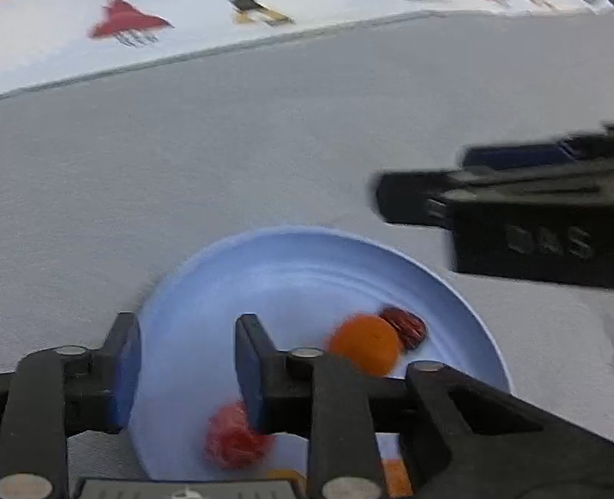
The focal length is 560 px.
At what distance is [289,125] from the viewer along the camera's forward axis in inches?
16.90

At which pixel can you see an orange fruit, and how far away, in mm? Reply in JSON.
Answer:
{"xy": [365, 344], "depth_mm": 278}

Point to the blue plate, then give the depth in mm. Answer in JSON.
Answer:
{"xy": [283, 277], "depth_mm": 322}

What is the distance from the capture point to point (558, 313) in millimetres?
372

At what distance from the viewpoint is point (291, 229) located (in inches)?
12.73

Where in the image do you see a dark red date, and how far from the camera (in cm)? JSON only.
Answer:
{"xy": [404, 326], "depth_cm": 30.6}

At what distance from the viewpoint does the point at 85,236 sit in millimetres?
310

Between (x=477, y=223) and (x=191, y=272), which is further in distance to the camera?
(x=191, y=272)

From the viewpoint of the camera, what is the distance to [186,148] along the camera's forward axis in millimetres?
384

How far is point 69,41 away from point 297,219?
0.866ft

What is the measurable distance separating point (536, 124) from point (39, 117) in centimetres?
47.4

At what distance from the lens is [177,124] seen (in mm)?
396

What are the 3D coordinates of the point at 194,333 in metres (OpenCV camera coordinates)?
(-0.057, 0.044, 0.282)

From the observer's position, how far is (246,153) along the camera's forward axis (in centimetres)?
39.5

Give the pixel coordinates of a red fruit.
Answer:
(234,434)

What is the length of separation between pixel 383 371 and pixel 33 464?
0.23 m

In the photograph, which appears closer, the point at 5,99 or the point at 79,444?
the point at 79,444

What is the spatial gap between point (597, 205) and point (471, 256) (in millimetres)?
42

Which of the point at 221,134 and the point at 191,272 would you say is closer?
the point at 191,272

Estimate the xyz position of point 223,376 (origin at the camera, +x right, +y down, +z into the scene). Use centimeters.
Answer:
(-4.0, 6.4, 27.5)

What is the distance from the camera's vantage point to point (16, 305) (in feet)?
0.88
